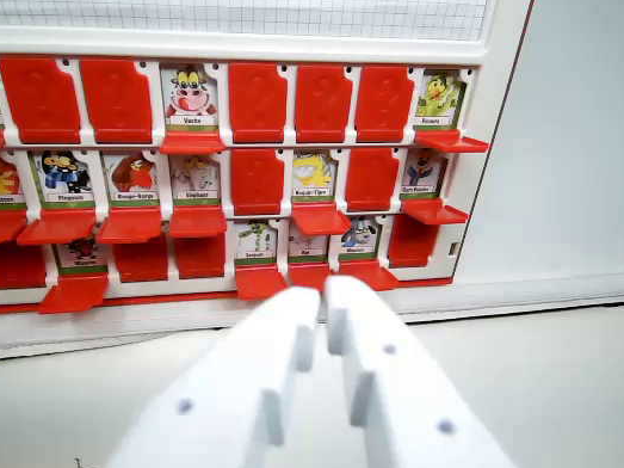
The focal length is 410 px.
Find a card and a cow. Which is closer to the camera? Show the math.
Card: pixel (440, 99), depth ≈ 21.7 cm
Cow: pixel (192, 96), depth ≈ 19.4 cm
Depths: 19.4 < 21.7
Closer: cow
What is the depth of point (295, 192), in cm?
23.1
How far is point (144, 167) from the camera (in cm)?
20.7
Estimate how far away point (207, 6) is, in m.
0.174
